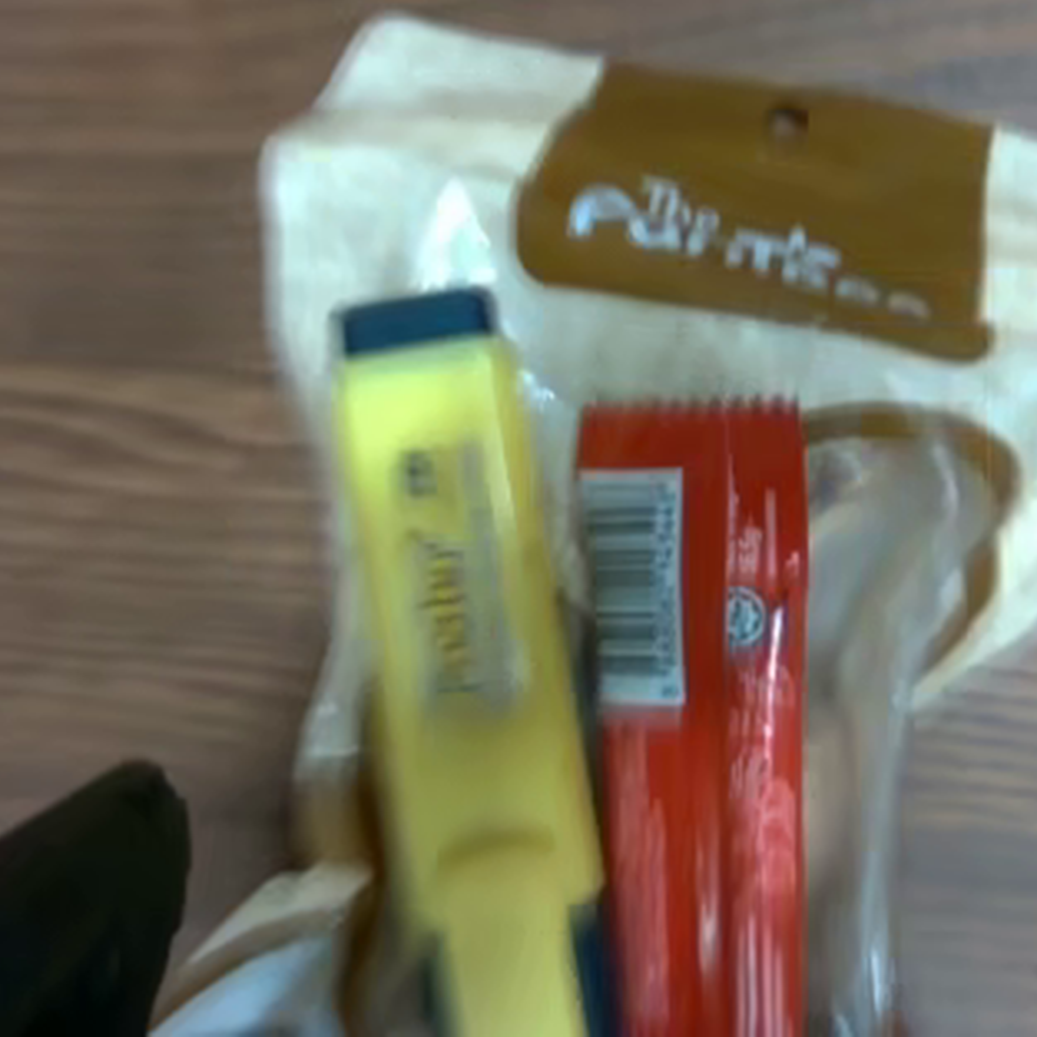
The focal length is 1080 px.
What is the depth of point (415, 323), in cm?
14.2
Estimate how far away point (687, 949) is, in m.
0.146
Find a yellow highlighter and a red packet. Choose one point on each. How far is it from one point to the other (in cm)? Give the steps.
Yellow highlighter: pixel (485, 783), depth ≈ 13.6 cm
Red packet: pixel (690, 472), depth ≈ 15.0 cm
Offset across the image ≈ 4.7 cm
Depth offset = 15.0 − 13.6 = 1.4 cm
Straight-line distance = √(offset across the image² + depth offset²) = √(4.7² + 1.4²) = 4.9 cm
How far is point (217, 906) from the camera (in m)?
0.186
